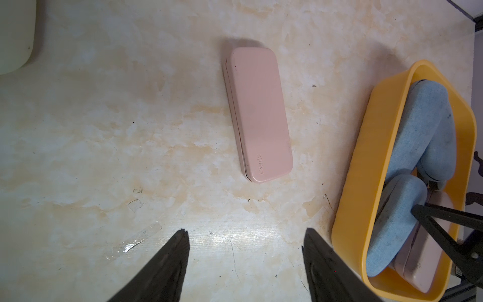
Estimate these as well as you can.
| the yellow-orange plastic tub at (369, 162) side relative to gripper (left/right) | right |
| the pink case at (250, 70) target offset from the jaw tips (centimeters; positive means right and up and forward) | 1, 7, 16 |
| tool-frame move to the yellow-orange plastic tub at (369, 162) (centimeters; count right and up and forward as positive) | 20, -5, 16 |
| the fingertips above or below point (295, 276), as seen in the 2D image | above |
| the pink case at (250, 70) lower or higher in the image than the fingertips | higher |
